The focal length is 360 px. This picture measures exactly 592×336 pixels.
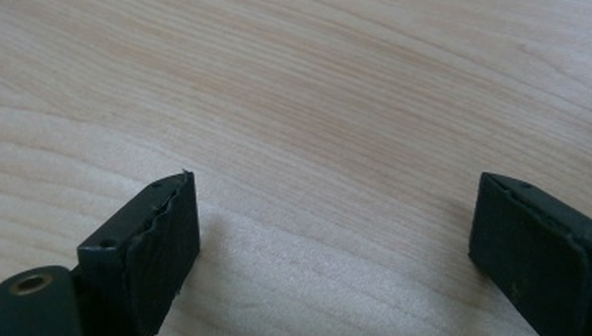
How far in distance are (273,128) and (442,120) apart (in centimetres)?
5.8

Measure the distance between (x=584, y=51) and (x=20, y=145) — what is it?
0.677 feet

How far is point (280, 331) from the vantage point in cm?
9.4

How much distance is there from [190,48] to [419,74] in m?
0.087

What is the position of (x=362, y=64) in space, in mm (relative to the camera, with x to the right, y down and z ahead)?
(25, -38, 132)

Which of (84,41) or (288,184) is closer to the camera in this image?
(288,184)

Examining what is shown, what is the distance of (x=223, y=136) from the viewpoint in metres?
0.120

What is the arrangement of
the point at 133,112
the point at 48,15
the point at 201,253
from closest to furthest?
the point at 201,253, the point at 133,112, the point at 48,15

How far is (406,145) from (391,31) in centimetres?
5.0

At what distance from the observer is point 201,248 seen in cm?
10.5

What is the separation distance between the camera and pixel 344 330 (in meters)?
0.094

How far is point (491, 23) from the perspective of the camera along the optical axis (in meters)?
0.138

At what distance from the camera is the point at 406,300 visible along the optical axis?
0.096m

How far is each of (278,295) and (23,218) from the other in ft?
0.271

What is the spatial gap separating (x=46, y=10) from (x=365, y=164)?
147 millimetres

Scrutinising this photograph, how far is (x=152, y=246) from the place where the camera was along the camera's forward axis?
0.070 meters

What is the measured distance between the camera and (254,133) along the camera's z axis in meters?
0.120

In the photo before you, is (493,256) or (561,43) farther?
(561,43)

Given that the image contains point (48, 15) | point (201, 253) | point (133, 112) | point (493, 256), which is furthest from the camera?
point (48, 15)

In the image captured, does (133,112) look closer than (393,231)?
No

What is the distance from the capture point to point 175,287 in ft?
0.259

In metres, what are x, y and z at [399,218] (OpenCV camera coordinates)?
(0.031, 0.015, 0.106)

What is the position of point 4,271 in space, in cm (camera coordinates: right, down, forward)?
(-8.4, 3.0, 10.4)
